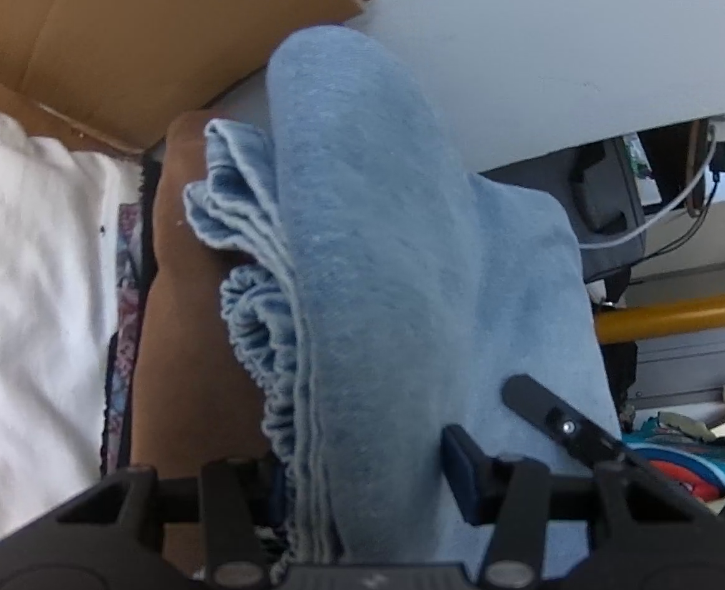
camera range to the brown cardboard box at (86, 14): 14.2cm.
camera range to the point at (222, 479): 8.7cm.
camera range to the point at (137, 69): 18.5cm.
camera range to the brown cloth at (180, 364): 14.0cm.
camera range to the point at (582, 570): 5.2cm.
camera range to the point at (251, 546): 6.5cm.
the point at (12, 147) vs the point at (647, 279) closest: The point at (12, 147).
